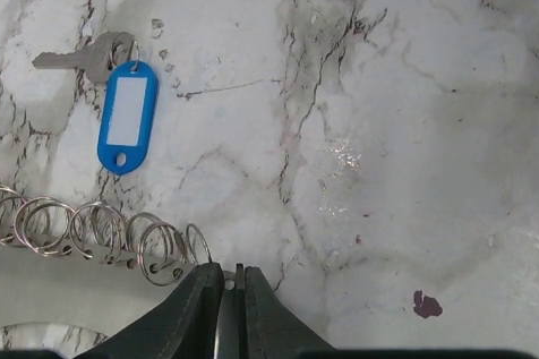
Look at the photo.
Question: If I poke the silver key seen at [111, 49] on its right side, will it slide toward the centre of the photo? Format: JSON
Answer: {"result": "no"}

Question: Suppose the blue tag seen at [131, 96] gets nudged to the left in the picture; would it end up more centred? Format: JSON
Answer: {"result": "no"}

